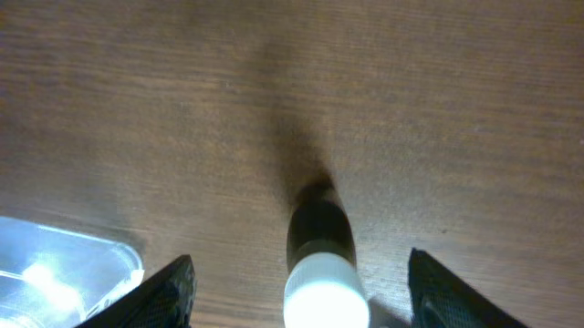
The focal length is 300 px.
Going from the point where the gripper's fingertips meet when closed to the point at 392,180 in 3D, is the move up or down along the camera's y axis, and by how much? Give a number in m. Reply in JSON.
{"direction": "up", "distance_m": 0.022}

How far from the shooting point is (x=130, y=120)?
21.6cm

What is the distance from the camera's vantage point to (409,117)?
0.206 metres

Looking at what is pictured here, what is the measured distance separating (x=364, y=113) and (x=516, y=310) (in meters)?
0.183

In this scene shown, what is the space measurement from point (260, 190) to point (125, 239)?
11.2 centimetres

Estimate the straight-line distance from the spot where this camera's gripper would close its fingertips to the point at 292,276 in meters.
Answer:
0.021

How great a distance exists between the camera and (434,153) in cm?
20.8

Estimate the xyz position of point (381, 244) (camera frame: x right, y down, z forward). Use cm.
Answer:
(6.8, 6.0, 21.7)

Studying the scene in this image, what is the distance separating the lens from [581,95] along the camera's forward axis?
0.652 ft

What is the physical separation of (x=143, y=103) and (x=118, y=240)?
10.7cm

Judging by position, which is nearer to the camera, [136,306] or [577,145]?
[136,306]

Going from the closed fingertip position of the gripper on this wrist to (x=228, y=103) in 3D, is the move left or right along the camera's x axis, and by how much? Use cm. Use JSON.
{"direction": "left", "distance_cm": 4.4}

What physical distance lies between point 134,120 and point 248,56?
0.314ft

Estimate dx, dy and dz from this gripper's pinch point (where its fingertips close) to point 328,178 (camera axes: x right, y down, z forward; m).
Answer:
(0.029, -0.024, 0.119)

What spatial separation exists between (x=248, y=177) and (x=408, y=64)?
0.137m

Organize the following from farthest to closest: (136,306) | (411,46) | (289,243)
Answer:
(411,46), (289,243), (136,306)

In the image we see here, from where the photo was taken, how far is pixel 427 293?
0.242 ft

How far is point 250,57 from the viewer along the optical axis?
0.209 m

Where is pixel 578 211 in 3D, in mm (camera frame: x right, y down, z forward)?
(203, 34, 206)

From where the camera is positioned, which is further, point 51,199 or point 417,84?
point 51,199

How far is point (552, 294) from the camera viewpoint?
0.699ft

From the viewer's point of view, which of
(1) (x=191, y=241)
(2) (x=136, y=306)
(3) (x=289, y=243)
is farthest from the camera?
(1) (x=191, y=241)

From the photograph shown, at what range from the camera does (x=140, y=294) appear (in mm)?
66

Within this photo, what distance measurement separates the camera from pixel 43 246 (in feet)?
0.756

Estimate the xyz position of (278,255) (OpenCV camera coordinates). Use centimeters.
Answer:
(-0.8, 7.0, 22.2)

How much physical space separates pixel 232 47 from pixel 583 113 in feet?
0.806
